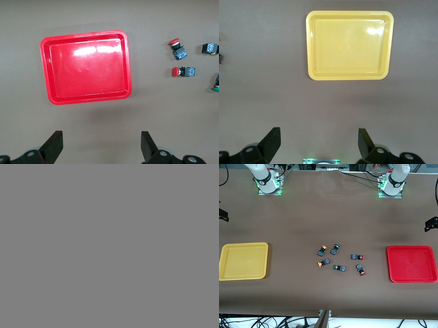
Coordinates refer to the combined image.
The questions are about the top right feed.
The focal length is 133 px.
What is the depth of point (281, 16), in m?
0.511
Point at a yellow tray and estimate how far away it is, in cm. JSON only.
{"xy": [349, 13], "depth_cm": 49.0}
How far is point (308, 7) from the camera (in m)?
0.506
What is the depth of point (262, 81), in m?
0.575
